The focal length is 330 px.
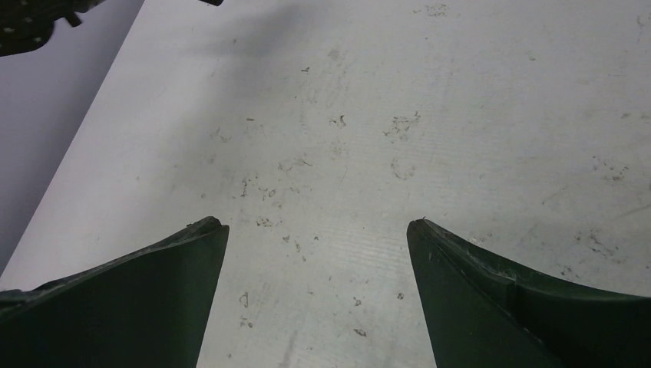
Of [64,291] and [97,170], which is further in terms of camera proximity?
[97,170]

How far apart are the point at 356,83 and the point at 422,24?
3.76 inches

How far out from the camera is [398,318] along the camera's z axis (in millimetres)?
264

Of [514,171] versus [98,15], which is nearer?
[514,171]

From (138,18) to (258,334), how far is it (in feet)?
2.16

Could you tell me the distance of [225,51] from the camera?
0.49m

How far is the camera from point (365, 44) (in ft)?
1.26

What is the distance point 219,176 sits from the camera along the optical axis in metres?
0.40

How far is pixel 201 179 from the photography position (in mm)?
415

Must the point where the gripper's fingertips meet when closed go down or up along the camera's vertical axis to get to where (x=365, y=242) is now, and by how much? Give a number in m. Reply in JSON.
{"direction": "down", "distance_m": 0.035}

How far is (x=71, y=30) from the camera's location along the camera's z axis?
0.60 m

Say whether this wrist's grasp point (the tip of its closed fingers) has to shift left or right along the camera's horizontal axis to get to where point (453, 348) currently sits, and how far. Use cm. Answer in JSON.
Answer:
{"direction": "right", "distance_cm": 4.3}

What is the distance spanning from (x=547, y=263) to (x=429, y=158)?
122mm

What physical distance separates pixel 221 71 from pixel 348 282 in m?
0.35

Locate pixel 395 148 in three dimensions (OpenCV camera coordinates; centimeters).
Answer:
(7.0, -3.4, 31.9)

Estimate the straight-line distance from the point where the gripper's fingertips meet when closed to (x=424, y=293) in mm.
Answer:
53

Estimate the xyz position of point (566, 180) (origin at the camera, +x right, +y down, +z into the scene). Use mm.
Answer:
(185, -2, 250)

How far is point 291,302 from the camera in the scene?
1.007ft

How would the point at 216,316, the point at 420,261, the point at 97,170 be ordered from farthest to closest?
the point at 97,170 > the point at 216,316 > the point at 420,261

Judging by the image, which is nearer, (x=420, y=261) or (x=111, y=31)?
(x=420, y=261)

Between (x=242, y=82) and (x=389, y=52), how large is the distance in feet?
0.66

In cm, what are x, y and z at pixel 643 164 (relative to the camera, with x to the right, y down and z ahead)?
(22.8, -1.4, 23.4)

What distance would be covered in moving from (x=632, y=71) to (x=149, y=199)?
0.52 meters

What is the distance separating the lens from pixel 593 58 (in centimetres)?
27.3

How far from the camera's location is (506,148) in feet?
0.91

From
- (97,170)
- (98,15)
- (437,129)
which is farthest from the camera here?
(98,15)

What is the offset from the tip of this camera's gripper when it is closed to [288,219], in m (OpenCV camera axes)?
(-0.032, 0.019, 0.192)
